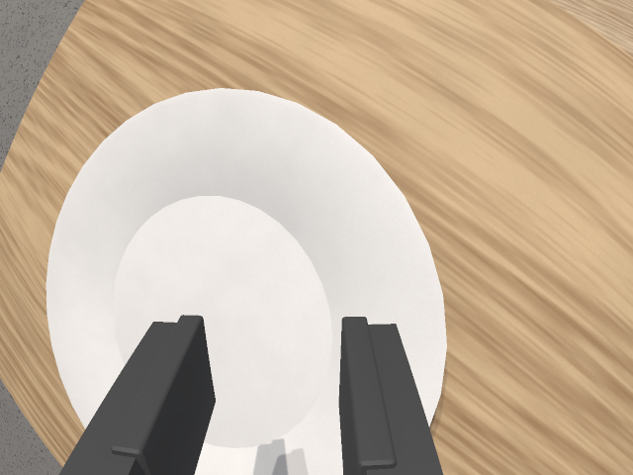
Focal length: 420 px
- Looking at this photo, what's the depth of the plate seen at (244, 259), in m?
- I'd estimate 0.168 m.
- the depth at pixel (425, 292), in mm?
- Around 135 mm.
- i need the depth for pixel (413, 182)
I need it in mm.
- Close to 151 mm.
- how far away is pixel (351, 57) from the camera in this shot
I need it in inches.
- Roughly 6.2 in from the viewpoint.
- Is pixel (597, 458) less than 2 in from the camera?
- No
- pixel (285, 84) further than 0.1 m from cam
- Yes
